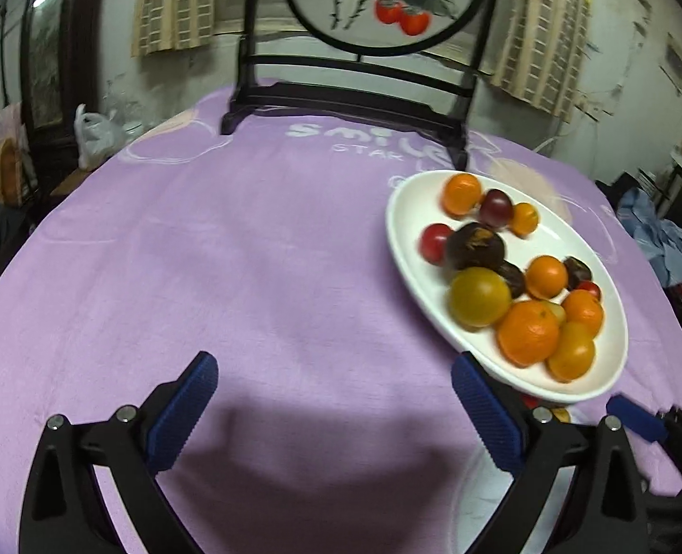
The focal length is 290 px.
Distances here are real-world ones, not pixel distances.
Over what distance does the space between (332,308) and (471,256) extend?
0.306ft

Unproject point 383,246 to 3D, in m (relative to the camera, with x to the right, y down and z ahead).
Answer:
(0.034, -0.024, 0.229)

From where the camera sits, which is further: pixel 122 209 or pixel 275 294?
pixel 122 209

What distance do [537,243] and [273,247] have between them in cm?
27.3

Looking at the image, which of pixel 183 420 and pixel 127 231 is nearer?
pixel 183 420

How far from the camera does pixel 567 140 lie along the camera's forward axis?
83.9 centimetres

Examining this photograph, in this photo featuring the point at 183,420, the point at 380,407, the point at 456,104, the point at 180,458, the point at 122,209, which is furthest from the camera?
the point at 456,104

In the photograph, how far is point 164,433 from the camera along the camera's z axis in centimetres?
6.3

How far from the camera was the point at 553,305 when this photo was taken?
0.567 feet

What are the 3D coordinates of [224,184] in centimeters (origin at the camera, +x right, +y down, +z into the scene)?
(-11.0, -8.7, 25.1)

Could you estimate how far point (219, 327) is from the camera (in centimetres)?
15.9

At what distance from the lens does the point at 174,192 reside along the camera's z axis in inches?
9.14

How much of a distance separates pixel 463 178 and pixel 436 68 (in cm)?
85.4

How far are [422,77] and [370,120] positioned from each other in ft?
0.390

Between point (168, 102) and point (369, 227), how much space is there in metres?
1.179

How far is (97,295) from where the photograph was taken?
150 millimetres

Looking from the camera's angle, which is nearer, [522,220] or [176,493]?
[176,493]

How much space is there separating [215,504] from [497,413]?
0.415 feet

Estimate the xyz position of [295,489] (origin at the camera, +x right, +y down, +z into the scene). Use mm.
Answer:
(-21, 101, 110)

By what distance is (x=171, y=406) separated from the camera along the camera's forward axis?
0.233 ft

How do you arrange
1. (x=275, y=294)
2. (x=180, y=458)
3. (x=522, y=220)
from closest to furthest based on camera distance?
(x=180, y=458), (x=275, y=294), (x=522, y=220)

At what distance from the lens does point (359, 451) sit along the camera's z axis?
12.8cm

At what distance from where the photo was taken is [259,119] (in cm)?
39.3
